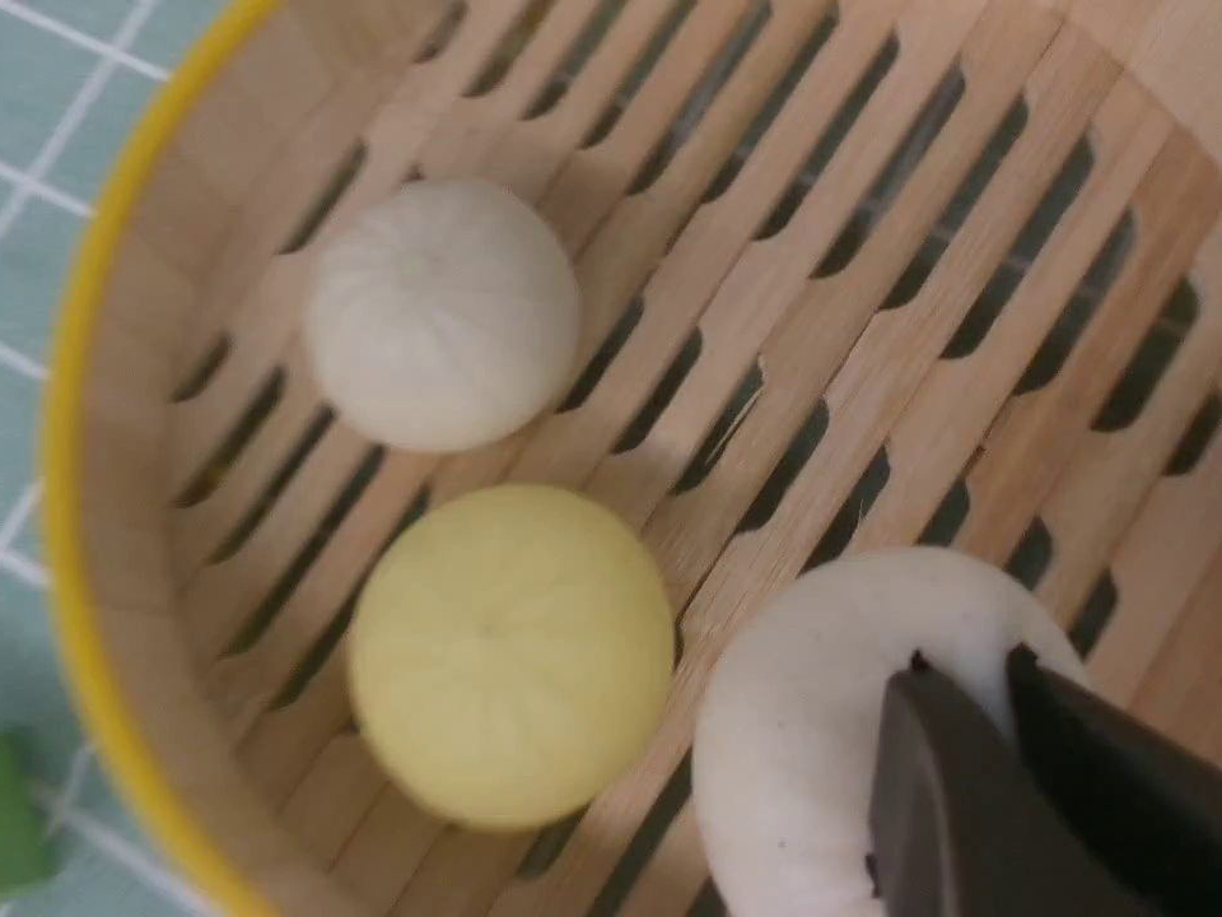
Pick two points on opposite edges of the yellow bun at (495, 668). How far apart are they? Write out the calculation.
True size ≈ 6.4 cm
Edge pixels: (385, 770), (637, 539)
Size in the image = √((637 - 385)² + (770 - 539)²) = 342 px
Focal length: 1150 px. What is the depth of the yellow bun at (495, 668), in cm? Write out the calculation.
Depth = focal length · true size / size in the image = 1150 · 6.4 / 342 = 21.5 cm
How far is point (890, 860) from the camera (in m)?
0.100
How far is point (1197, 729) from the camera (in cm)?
19.9
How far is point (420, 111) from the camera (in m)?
0.270
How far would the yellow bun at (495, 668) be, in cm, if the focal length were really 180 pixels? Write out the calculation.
Depth = focal length · true size / size in the image = 180 · 6.4 / 342 = 3.4 cm
